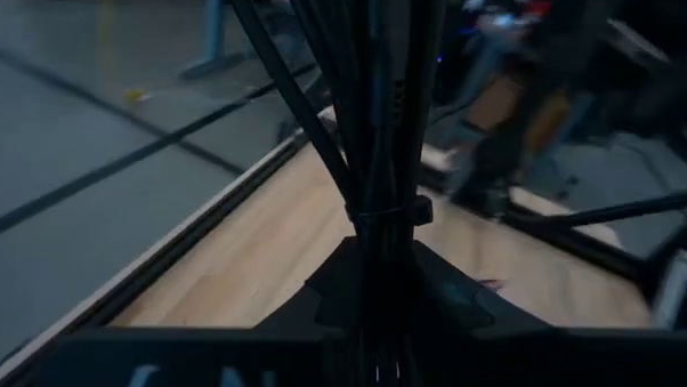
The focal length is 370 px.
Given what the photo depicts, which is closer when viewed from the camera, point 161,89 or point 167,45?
point 161,89

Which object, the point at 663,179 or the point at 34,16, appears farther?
the point at 663,179

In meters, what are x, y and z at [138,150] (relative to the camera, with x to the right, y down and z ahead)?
(-1.109, -0.234, 2.019)

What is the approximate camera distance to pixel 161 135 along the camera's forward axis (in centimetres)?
217.3

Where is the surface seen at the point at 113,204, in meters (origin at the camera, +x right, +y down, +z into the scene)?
(-1.038, 0.052, 1.682)

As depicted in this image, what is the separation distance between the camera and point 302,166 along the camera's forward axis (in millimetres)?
724

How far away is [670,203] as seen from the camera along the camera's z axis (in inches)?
24.75

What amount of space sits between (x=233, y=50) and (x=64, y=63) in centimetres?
131.1

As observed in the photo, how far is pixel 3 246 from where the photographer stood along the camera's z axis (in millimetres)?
1399

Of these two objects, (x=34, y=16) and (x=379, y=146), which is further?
(x=34, y=16)

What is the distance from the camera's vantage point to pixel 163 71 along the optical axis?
2.77 meters

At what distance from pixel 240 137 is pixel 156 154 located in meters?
0.52

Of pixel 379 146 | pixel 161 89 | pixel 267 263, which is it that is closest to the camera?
pixel 379 146

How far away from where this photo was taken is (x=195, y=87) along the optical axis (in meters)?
2.72

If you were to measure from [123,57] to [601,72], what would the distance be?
3235 mm

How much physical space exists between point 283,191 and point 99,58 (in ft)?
9.02

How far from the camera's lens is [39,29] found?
2742 mm

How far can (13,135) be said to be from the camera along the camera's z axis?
184.3cm

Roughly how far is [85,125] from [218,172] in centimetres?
77.9

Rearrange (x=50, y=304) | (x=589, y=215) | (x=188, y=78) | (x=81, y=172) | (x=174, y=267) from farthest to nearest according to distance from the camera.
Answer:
1. (x=188, y=78)
2. (x=81, y=172)
3. (x=50, y=304)
4. (x=589, y=215)
5. (x=174, y=267)

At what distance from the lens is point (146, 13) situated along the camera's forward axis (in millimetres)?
3544

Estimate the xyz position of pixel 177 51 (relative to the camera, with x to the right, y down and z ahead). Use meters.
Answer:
(-1.373, -1.170, 3.081)

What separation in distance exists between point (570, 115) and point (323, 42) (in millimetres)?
2424
